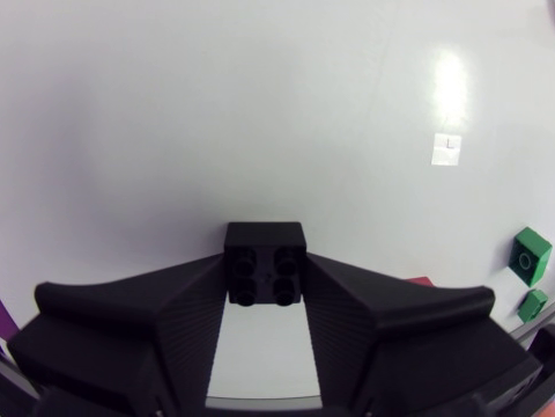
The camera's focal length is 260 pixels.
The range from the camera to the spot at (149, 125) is 0.09m.
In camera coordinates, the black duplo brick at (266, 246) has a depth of 0.10m.
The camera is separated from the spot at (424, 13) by 0.08m.
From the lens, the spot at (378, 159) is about 0.11m away.
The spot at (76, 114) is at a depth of 0.09m.
